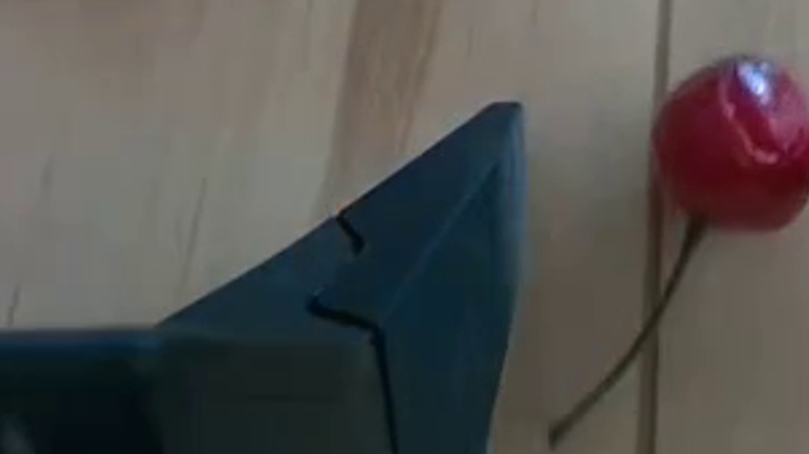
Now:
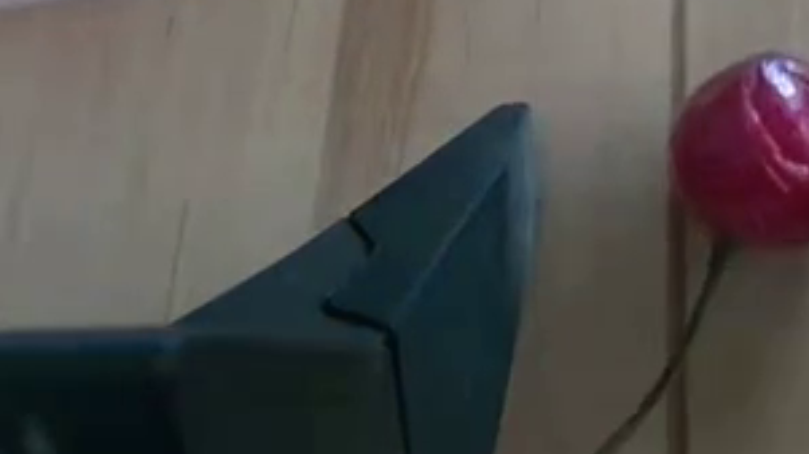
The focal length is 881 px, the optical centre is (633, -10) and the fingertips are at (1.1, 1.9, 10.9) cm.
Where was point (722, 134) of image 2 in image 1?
[698, 127]
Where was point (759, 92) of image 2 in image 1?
[733, 90]
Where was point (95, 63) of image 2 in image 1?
[126, 44]
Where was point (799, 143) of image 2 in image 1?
[768, 135]
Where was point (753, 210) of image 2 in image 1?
[725, 195]
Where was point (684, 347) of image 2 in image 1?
[658, 314]
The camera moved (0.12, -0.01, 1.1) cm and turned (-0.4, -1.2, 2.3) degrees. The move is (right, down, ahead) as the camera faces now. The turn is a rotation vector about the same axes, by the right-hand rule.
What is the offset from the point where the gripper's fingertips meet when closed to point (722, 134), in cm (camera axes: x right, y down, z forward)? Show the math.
In image 1: (698, 127)
Lens distortion: small
Without the rotation = (698, 127) rotated by (0.4, 1.2, -2.3) degrees = (722, 118)
Disparity in y = 118 − 134 = -16 px
Pixels from centre = 118 − (-10) = 128 px
Depth = (focal length × move down − pixels from centre × move ahead) / disparity = (881 × (-0.01) − 128 × 1.1) / (-16) = (-8.81 − 140.8) / (-16) = -149.61 / (-16) = 9.4 cm
Right of the camera = (x − centre x) × depth / focal length = (722 − 633) × 9.4 / 881 = 0.9 cm
Down from the camera = (y − centre y) × depth / focal length = (134 − (-10)) × 9.4 / 881 = 1.5 cm
Offset = (right, down, depth) − fingertips = (0.9, 1.5, 9.4) − (1.1, 1.9, 10.9) = (-0.2, -0.4, -1.5) cm
Between the fingers? yes
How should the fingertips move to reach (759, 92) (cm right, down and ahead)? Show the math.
In image 1: (733, 90)
Lens distortion: small
Without the rotation = (733, 90) rotated by (0.4, 1.2, -2.3) degrees = (755, 80)
Disparity in y = 80 − 92 = -12 px
Pixels from centre = 80 − (-10) = 90 px
Depth = (focal length × move down − pixels from centre × move ahead) / disparity = (881 × (-0.01) − 90 × 1.1) / (-12) = (-8.81 − 99) / (-12) = -107.81 / (-12) = 9.0 cm
Right of the camera = (x − centre x) × depth / focal length = (759 − 633) × 9.0 / 881 = 1.3 cm
Down from the camera = (y − centre y) × depth / focal length = (92 − (-10)) × 9.0 / 881 = 1.0 cm
Offset = (right, down, depth) − fingertips = (1.3, 1.0, 9.0) − (1.1, 1.9, 10.9) = (0.2, -0.9, -1.9) cm
Between the fingers? maybe
